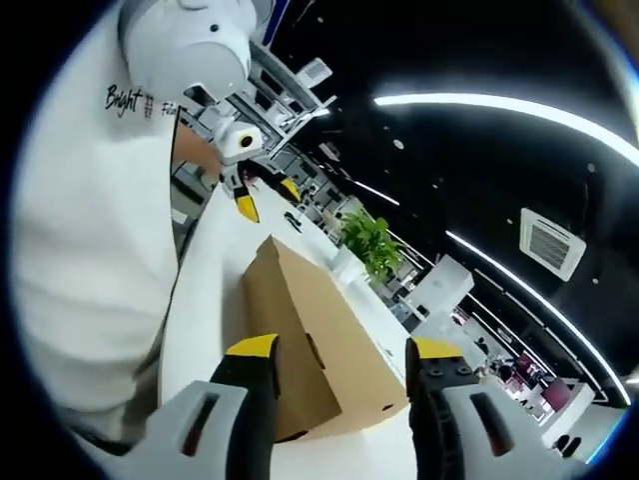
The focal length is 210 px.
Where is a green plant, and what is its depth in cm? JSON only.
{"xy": [366, 239], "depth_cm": 88.4}
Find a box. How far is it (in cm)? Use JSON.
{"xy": [337, 385], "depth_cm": 14.2}
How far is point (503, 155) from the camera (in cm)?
160.9
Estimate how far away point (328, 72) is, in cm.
188.0
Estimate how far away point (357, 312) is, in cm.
72.5
